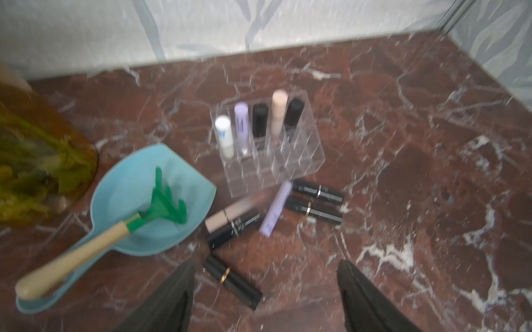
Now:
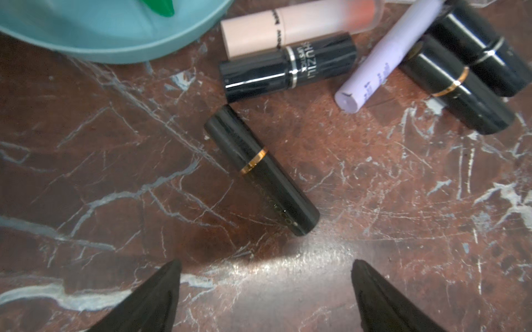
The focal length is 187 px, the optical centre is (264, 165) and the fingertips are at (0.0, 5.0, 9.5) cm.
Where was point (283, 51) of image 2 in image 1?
[230, 224]
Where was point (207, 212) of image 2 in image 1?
[208, 312]
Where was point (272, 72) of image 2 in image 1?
[226, 233]
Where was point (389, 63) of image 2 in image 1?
[275, 212]
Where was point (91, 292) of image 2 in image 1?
out of view
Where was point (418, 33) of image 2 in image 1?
[286, 196]
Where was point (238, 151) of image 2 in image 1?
[218, 273]
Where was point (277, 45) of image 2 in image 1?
[228, 222]
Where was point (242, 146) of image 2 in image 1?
[219, 270]
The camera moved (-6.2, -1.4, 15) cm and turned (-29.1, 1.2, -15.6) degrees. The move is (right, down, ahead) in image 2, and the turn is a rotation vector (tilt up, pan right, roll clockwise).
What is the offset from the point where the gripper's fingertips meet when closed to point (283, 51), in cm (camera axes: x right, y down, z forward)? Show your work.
In image 1: (230, 224)
Lens distortion: small, but non-square pixels can throw off triangulation
Depth: about 9.7 cm
Right of the camera: about 0.9 cm
Down from the camera: about -5.5 cm
Offset = (right, down, depth) - fingertips = (0.9, -5.5, 9.7) - (0.0, 5.0, 9.5) = (0.9, -10.5, 0.2) cm
Between the fingers? no
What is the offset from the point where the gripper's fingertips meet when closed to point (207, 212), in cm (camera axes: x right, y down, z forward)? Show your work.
In image 1: (208, 312)
Lens distortion: small, but non-square pixels can throw off triangulation
Depth: about 11.3 cm
Right of the camera: about -3.5 cm
Down from the camera: about 2.7 cm
Offset = (right, down, depth) - fingertips = (-3.5, 2.7, 11.3) - (0.0, 5.0, 9.5) = (-3.5, -2.3, 1.8) cm
Between the fingers? no
